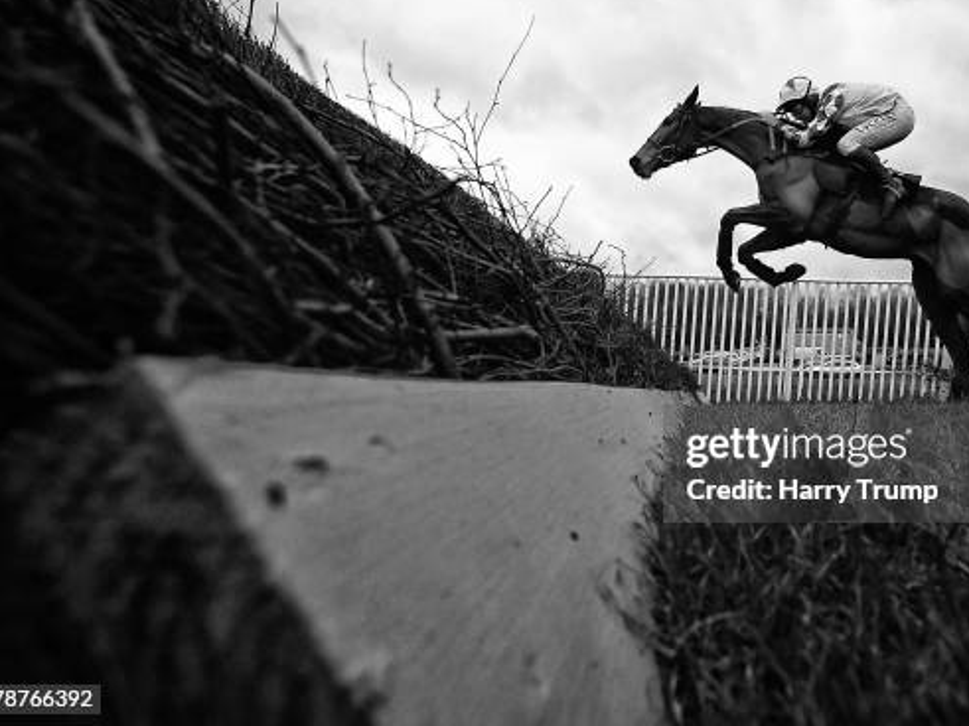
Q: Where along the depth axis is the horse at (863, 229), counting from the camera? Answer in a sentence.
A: The camera is 4.72 m from the horse at (863, 229).
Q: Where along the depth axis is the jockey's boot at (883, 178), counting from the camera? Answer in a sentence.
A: The camera is 4.58 m from the jockey's boot at (883, 178).
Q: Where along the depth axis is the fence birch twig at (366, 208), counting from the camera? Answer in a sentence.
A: The camera is 1.44 m from the fence birch twig at (366, 208).
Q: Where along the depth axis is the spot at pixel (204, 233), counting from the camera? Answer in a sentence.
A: The camera is 1.19 m from the spot at pixel (204, 233).
